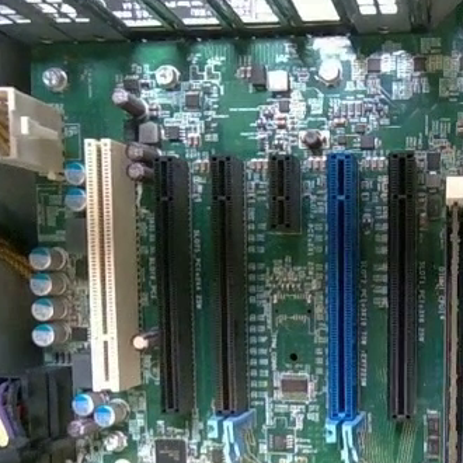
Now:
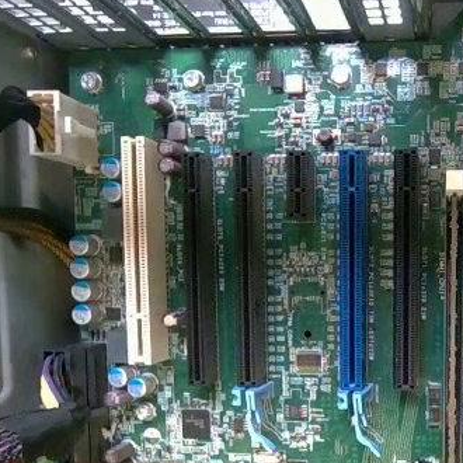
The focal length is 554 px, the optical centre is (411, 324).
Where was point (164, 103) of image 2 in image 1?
[135, 102]
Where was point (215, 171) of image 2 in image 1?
[191, 178]
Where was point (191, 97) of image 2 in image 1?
[165, 96]
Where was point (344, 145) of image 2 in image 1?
[333, 148]
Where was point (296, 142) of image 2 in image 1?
[281, 145]
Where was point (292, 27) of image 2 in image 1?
[275, 18]
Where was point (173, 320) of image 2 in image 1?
[143, 342]
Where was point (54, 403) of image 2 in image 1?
[4, 438]
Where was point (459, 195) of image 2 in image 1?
[461, 204]
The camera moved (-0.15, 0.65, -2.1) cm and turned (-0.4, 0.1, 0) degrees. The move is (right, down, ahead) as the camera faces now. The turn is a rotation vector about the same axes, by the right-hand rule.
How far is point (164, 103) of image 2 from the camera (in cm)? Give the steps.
Match in image 1: (135, 102)
Lens distortion: small
Corrected for the turn = (135, 102) rotated by (0.4, -0.1, 0) degrees = (133, 97)
Parallax in x = 133 - 164 = -31 px
Pixels from centre = 133 - 411 = -278 px
Depth = (focal length * move right - pixels from centre * move ahead) / parallax = (554 * (-0.15) - (-278) * (-2.1)) / (-31) = (-83.1 - 583.8) / (-31) = -666.9 / (-31) = 21.5 cm
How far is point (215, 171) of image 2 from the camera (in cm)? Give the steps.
Match in image 1: (191, 178)
Lens distortion: small
Corrected for the turn = (191, 178) rotated by (0.4, -0.1, 0) degrees = (189, 174)
Parallax in x = 189 - 215 = -26 px
Pixels from centre = 189 - 411 = -222 px
Depth = (focal length * move right - pixels from centre * move ahead) / parallax = (554 * (-0.15) - (-222) * (-2.1)) / (-26) = (-83.1 - 466.2) / (-26) = -549.3 / (-26) = 21.1 cm
